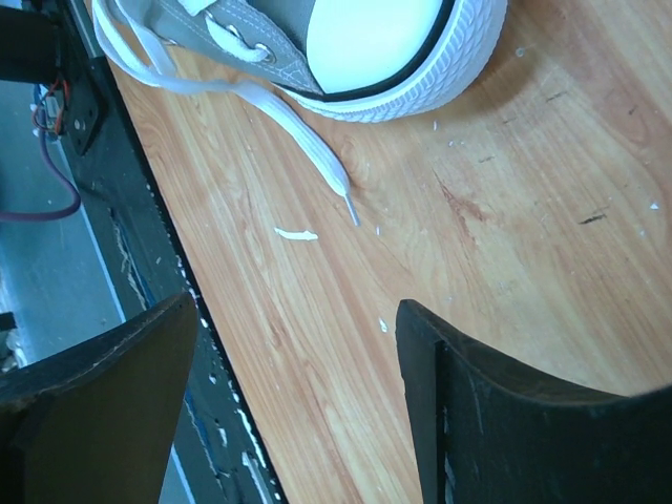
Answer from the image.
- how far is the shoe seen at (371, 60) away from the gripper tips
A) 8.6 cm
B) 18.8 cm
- A
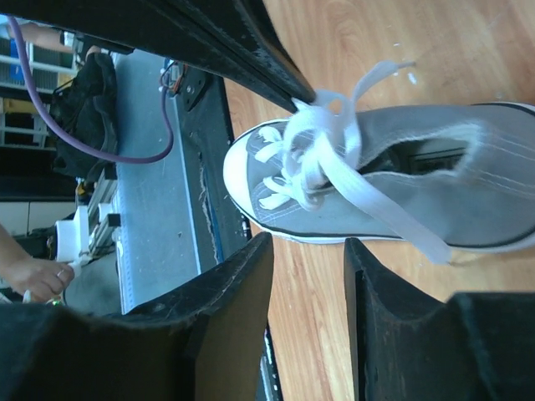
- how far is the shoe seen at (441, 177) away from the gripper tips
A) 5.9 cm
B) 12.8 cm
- A
